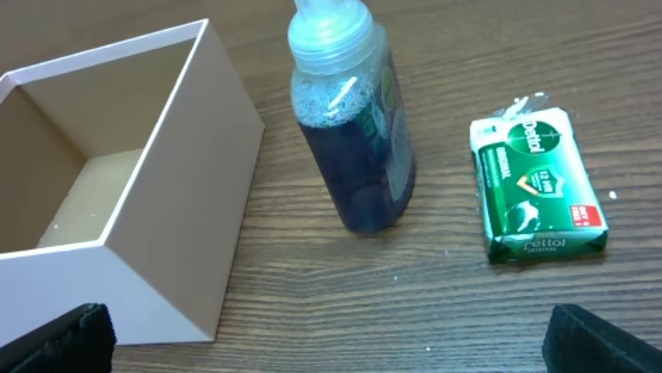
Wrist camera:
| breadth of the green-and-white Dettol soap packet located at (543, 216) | 54 millimeters. |
